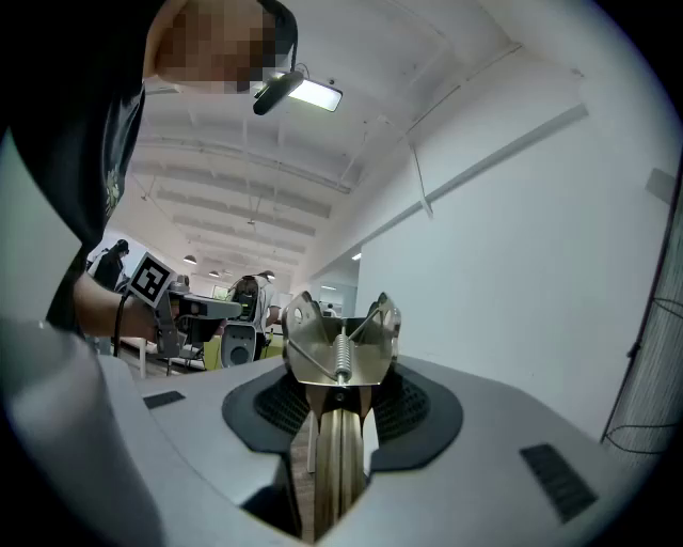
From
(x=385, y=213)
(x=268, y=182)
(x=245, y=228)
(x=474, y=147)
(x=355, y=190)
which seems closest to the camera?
(x=474, y=147)

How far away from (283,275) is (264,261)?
805 mm

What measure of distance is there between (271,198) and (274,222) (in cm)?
106.6

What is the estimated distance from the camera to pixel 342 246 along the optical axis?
8.086ft

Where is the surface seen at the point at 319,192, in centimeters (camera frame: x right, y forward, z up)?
(-48.2, 303.0, 158.9)

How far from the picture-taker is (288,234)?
4.617 m

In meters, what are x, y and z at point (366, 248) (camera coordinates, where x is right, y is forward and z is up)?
(0.274, 1.896, 0.280)

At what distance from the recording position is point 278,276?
5167mm

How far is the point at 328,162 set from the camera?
2228mm

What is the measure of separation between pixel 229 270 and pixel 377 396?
6.480 meters

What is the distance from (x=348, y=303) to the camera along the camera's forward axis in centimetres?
471.8

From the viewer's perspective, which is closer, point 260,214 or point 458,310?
point 458,310

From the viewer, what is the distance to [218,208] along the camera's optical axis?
3.479 meters

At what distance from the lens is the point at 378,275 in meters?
1.565

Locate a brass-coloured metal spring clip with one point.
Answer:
[339, 347]

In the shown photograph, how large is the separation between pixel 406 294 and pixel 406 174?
3.682 ft

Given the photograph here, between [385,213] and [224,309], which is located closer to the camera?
[224,309]

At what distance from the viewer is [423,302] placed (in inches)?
40.16
